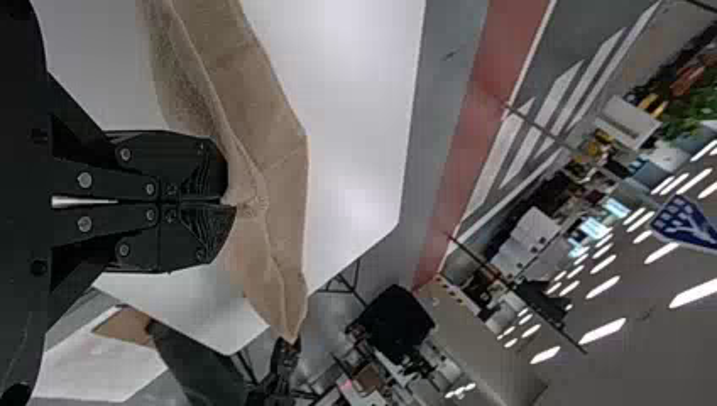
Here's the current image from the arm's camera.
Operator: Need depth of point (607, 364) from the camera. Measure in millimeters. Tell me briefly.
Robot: Seen from the camera, point (607, 364) lies at a depth of 4621 millimeters.
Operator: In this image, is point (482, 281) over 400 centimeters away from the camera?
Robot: Yes.
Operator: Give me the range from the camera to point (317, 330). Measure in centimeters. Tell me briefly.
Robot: From the viewpoint of this photo, point (317, 330) is 430.2 centimeters away.
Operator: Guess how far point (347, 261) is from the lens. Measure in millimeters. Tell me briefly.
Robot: Relative to the camera, point (347, 261) sits at a depth of 1050 millimeters.
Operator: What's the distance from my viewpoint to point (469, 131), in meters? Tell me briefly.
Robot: From the viewpoint of this photo, point (469, 131) is 3.297 meters away.
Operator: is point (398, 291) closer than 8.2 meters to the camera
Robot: Yes.
